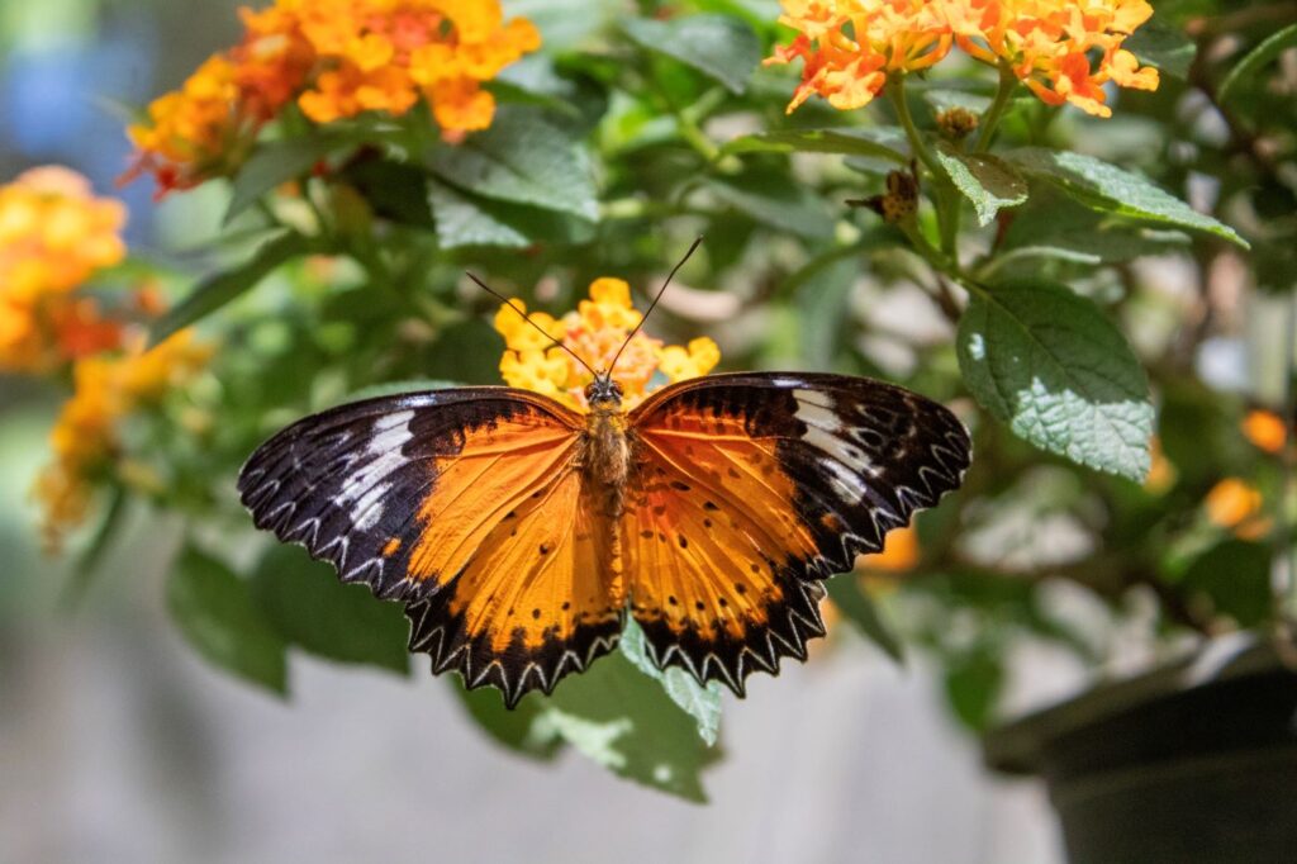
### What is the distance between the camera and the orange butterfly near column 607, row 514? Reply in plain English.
About 0.222 metres.

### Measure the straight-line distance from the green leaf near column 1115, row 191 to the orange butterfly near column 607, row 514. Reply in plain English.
Close to 0.065 metres.

